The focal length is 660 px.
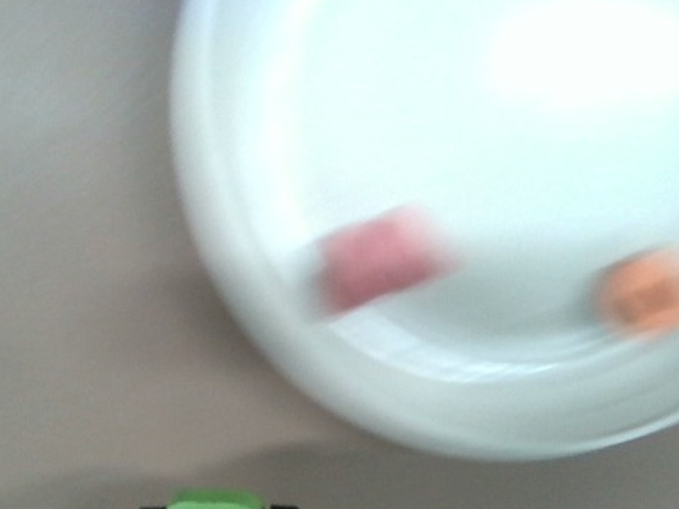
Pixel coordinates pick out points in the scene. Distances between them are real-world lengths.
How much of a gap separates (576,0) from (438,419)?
0.129m

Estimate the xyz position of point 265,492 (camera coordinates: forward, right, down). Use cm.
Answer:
(21.0, -2.4, 7.9)

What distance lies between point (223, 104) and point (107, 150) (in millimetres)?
40

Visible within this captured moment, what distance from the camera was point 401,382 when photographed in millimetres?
202

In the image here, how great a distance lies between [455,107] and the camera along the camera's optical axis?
0.668ft

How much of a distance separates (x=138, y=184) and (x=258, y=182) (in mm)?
37

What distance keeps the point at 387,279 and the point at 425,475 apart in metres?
0.071

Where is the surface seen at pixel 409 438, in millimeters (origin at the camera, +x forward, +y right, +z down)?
(192, 20, 54)

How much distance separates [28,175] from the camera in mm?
188

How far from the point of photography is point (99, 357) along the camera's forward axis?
197 millimetres

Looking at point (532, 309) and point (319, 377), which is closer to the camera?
point (319, 377)

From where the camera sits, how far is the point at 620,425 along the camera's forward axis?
20.7 centimetres

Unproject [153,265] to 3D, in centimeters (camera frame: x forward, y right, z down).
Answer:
(19.7, -5.7, 0.3)

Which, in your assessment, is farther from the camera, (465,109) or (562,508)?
(562,508)

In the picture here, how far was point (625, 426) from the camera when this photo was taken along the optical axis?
0.207 metres

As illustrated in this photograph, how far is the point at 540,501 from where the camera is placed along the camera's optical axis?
0.746ft

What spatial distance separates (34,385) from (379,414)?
0.351 ft

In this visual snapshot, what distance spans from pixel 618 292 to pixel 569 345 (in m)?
0.022

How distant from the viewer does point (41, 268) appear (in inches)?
7.53

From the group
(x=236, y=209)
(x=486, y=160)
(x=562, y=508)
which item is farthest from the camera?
(x=562, y=508)

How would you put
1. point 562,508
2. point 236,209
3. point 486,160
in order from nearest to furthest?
point 236,209, point 486,160, point 562,508

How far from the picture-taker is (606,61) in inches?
8.24
